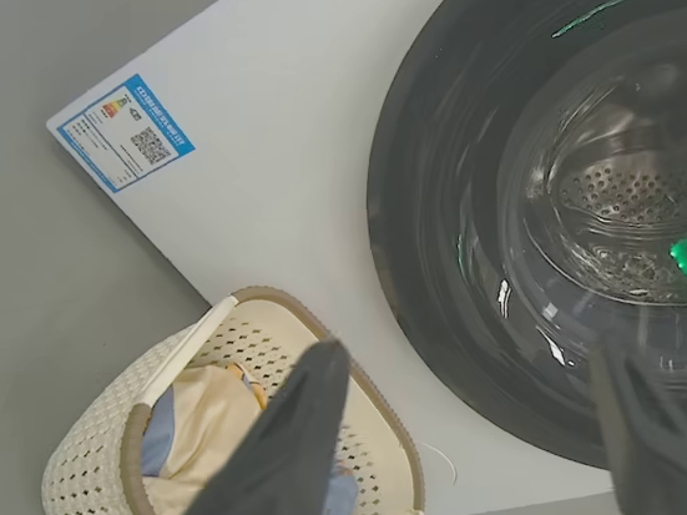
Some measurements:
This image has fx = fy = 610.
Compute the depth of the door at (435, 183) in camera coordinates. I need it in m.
0.434 meters

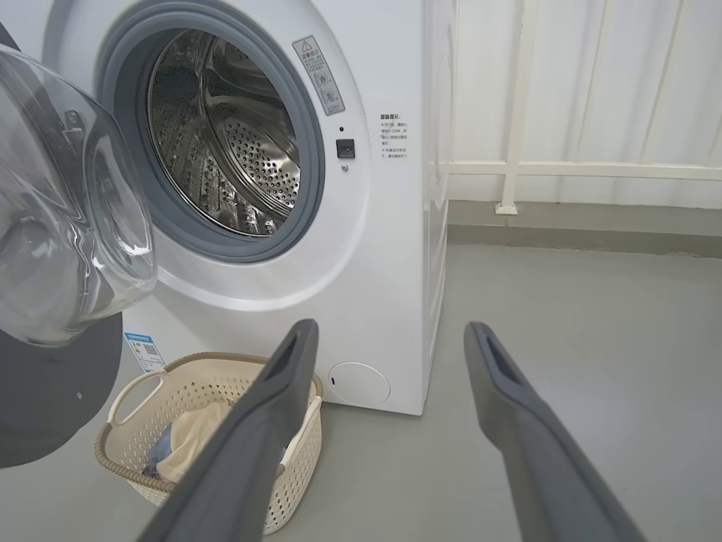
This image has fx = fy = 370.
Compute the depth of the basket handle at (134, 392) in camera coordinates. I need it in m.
0.562 meters

